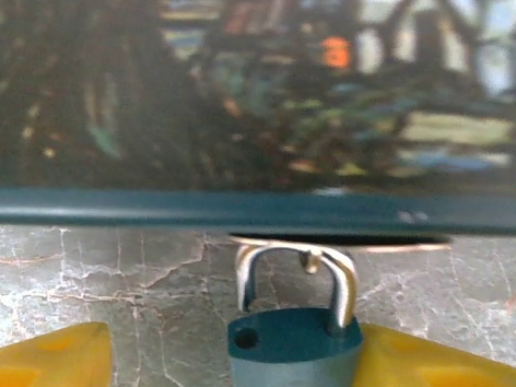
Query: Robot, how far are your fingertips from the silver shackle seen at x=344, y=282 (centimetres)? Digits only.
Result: 3.1
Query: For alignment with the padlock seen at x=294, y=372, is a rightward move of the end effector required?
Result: Yes
